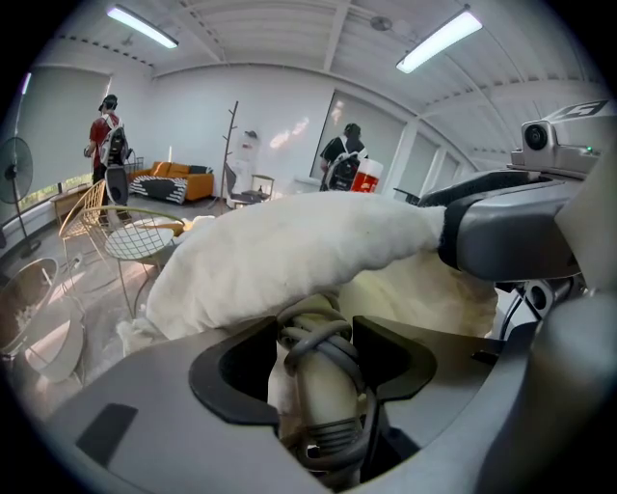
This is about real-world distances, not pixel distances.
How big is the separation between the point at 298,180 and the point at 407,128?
259.3 cm

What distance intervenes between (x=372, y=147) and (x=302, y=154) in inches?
55.39

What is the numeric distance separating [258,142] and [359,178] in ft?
8.771

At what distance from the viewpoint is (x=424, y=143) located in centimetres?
238.2

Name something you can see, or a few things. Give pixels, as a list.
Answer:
- cloth bag (288, 245)
- hair dryer (326, 399)

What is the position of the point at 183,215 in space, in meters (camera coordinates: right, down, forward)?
(-1.869, -0.452, 1.682)

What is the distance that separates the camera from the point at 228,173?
54.55 inches

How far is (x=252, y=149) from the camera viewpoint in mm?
2117

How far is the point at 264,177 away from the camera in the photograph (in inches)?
84.02

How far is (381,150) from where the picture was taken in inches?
97.79

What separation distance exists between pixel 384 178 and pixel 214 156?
3394 millimetres

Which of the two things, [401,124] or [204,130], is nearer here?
[204,130]

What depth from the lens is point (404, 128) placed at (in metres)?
2.262

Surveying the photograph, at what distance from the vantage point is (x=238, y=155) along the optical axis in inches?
80.57

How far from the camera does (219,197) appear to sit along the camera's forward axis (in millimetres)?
2505

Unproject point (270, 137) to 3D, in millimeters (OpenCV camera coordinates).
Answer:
(-743, -1903, 2141)
